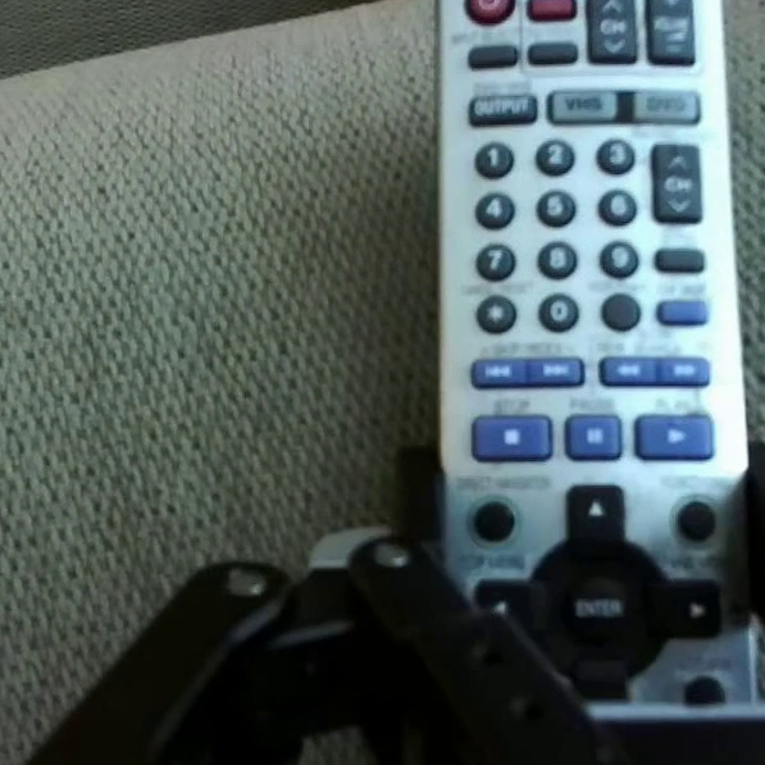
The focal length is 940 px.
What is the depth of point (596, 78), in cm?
16.0
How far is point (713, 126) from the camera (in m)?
0.16
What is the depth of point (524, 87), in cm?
15.9
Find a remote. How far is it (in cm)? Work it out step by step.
Pixel: (590, 304)
Edge pixels: (440, 329), (738, 318)
Size in pixels = sqrt((738 - 440)^2 + (329 - 318)^2) = 298 px
Actual size ≈ 4.8 cm
Distance from the camera = focal length * actual size / size in pixels = 940 * 4.8 / 298 = 15.1 cm
